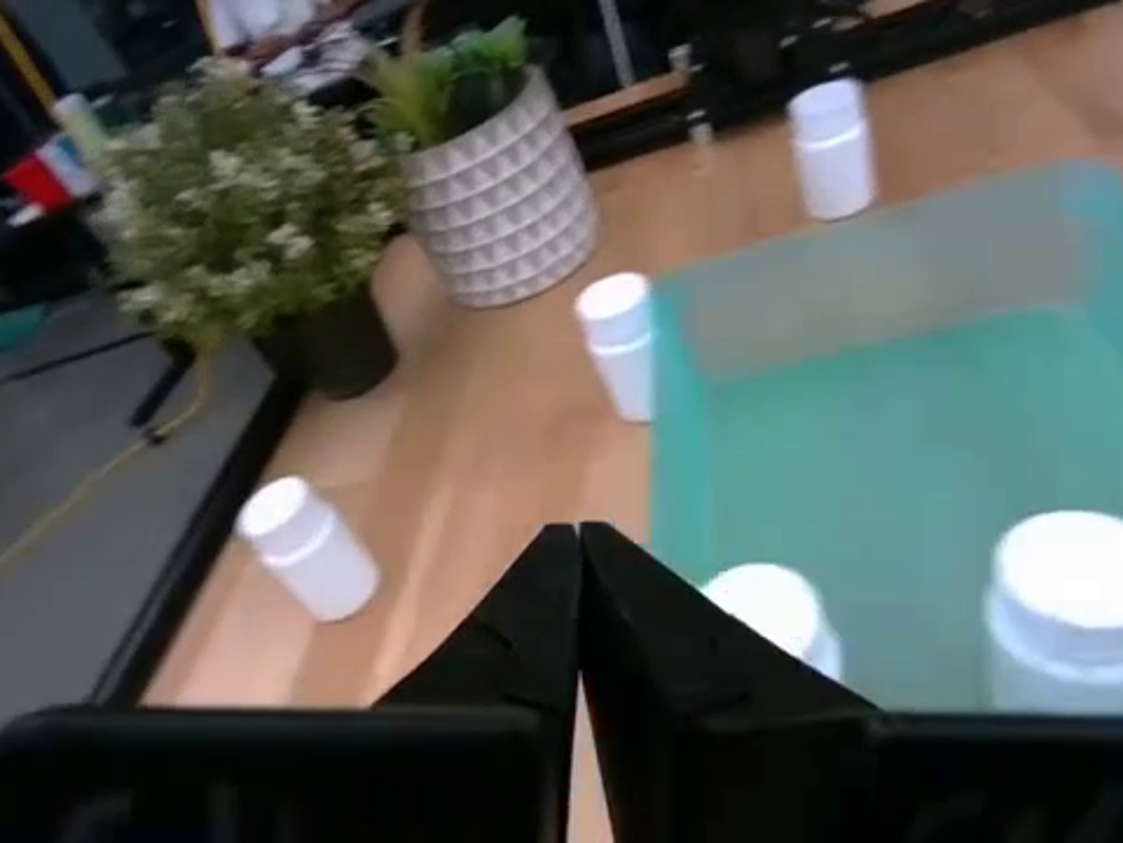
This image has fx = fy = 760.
Should a person facing the camera turn left to look at the plant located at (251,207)?
Answer:
No
Compared with the plant, is the white bottle located at (312,553) the object that calls for a narrower grip from the robot hand?
Answer:
Yes
For someone behind the camera facing the same way, is the plant on their left-hand side?
Answer:
Yes
Could the robot's hand less easily wrap fully around the plant than around the white bottle located at (312,553)?
Answer:
Yes
